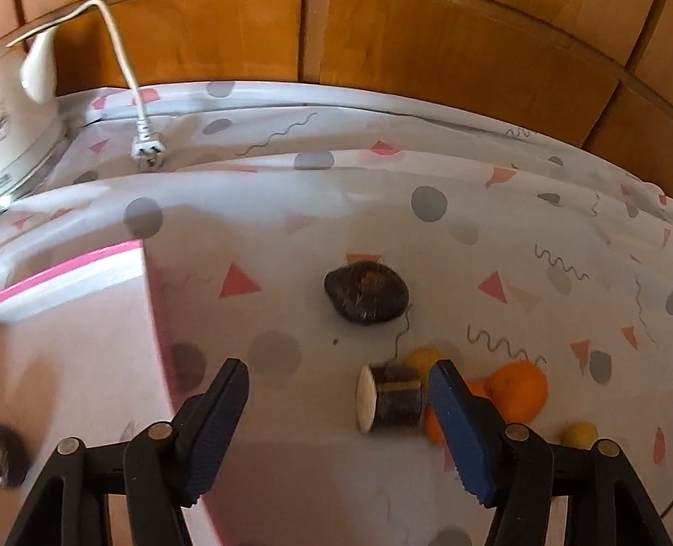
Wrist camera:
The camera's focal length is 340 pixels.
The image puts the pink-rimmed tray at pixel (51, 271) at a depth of 16.2 centimeters.
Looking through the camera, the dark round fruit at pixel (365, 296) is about 19.1 centimeters away.
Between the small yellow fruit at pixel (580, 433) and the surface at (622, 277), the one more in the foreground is the small yellow fruit at pixel (580, 433).
